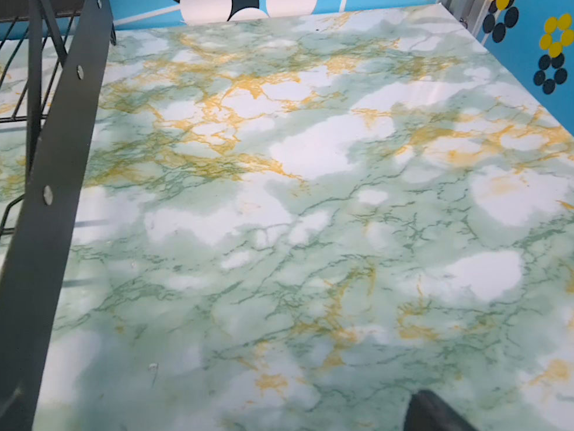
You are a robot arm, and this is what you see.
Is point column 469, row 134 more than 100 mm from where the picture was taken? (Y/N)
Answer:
Y.
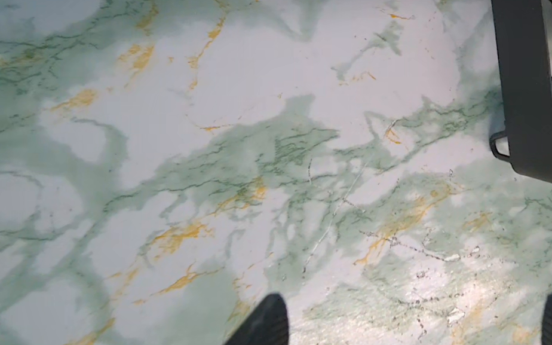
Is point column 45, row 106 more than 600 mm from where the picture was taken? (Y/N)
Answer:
N.
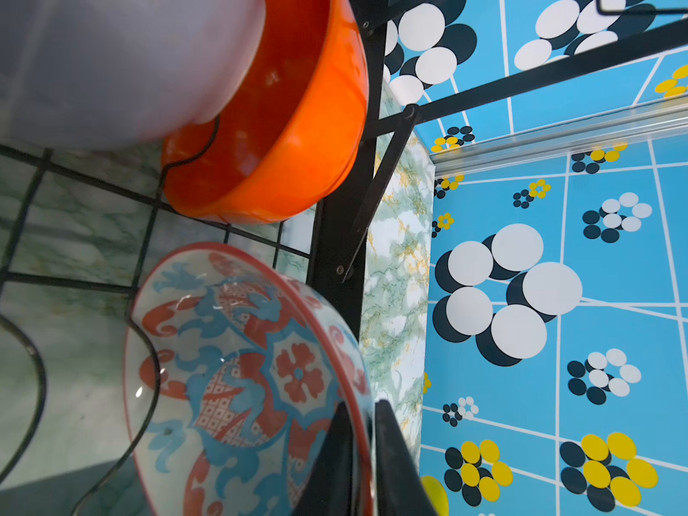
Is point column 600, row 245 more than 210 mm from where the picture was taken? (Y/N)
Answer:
Y.
